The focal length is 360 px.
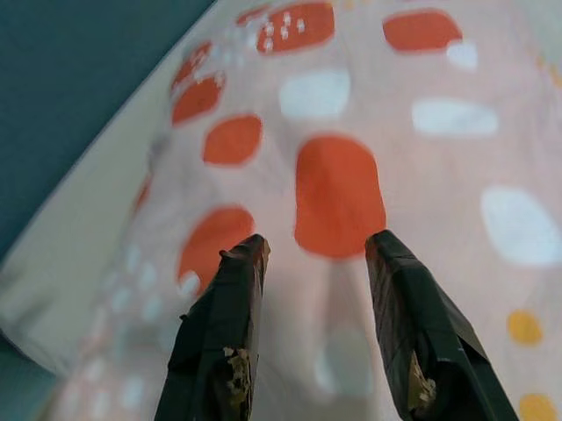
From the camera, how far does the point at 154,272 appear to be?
18.0 cm

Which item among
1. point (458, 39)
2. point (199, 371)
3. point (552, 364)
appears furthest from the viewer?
point (458, 39)

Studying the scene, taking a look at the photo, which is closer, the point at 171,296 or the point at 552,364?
the point at 552,364

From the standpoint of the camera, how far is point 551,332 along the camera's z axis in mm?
118

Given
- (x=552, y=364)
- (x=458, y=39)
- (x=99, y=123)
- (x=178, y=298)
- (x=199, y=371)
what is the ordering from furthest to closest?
(x=99, y=123) → (x=458, y=39) → (x=178, y=298) → (x=552, y=364) → (x=199, y=371)

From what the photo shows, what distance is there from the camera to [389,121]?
0.179 metres

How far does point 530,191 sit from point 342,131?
8.7cm

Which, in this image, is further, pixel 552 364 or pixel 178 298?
pixel 178 298

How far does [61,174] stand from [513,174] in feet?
1.665

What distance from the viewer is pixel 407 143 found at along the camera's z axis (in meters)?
0.170

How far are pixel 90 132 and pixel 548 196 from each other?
20.83 inches

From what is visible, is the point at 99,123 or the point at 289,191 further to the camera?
the point at 99,123

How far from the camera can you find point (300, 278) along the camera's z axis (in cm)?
14.7

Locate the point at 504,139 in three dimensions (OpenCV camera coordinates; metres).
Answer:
(0.103, -0.031, 0.162)

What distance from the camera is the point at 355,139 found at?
17.8cm

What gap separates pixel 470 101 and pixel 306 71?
0.094m

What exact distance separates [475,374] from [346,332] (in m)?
0.071

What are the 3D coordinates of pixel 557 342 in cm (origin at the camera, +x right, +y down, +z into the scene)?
(9.2, 4.6, 11.6)

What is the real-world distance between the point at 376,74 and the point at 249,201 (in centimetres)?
10.2

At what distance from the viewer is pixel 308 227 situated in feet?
0.525

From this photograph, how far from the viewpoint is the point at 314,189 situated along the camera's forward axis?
169 mm

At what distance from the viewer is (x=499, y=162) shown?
0.155 m

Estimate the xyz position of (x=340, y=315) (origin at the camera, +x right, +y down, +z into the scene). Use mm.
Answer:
(23, 42, 135)
